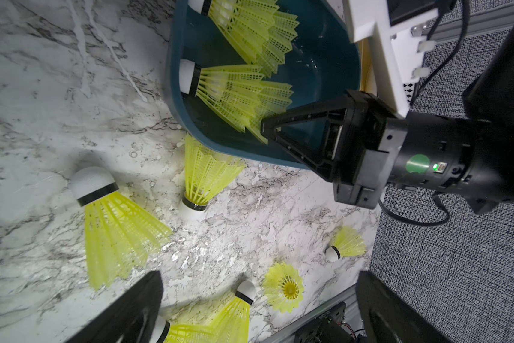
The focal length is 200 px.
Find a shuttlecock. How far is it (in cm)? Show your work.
Location: (282, 286)
Opposite edges: (271, 305), (296, 269)
Size in pixels = √((296 - 271)² + (305 - 269)²) = 44 px
Real size ≈ 7.2 cm
Depth = focal length · real size / size in pixels = 200 · 7.2 / 44 = 32.7 cm
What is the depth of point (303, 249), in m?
0.376
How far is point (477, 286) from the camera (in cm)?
49.8
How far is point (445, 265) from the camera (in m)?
0.545
